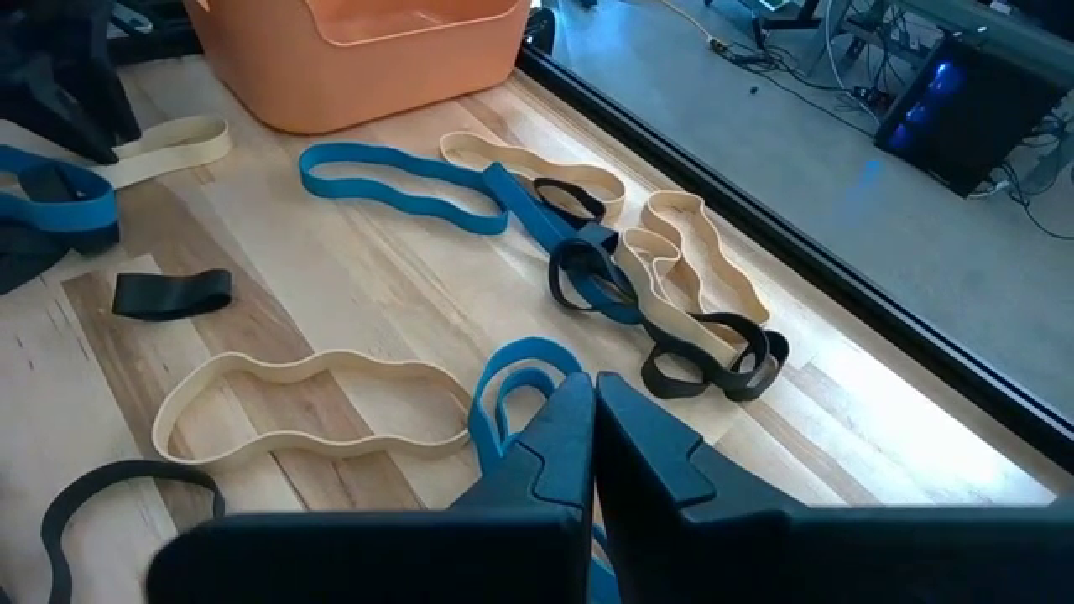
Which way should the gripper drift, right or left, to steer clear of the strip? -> Right
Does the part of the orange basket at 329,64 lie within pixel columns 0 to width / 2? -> Yes
